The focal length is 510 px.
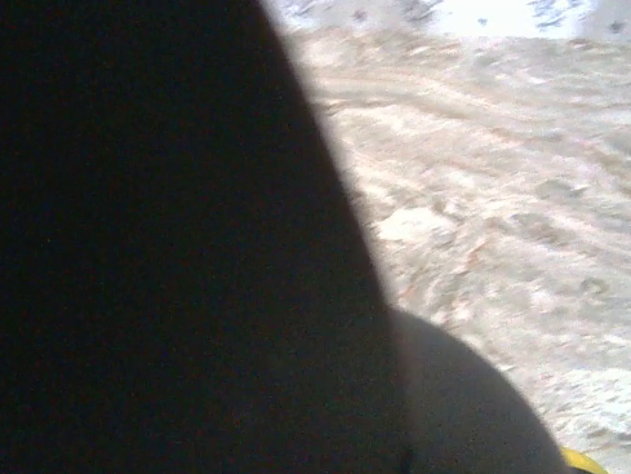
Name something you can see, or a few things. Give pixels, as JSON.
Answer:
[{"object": "brush", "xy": [120, 237]}]

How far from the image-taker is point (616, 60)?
0.44m

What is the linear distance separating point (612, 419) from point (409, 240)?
15.6cm

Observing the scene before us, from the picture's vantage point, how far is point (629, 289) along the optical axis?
317 millimetres

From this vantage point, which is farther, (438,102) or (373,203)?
(438,102)

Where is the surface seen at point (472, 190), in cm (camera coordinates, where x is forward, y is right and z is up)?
(37.1, 11.6, 3.4)

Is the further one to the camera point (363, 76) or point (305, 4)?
point (305, 4)

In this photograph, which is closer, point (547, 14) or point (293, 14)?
point (547, 14)

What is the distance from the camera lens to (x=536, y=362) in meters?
0.30

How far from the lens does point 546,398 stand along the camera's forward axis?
0.28 meters

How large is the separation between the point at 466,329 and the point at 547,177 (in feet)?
0.47

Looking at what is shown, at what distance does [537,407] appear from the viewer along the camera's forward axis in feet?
0.93

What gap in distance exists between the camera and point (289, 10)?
0.49 metres

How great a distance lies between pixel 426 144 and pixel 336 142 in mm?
72

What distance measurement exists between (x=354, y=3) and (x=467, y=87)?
0.14 metres

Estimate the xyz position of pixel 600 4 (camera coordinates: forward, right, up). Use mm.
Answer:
(432, 250, 204)

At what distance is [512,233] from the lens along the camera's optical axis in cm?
34.8

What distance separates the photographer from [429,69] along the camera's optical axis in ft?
1.48
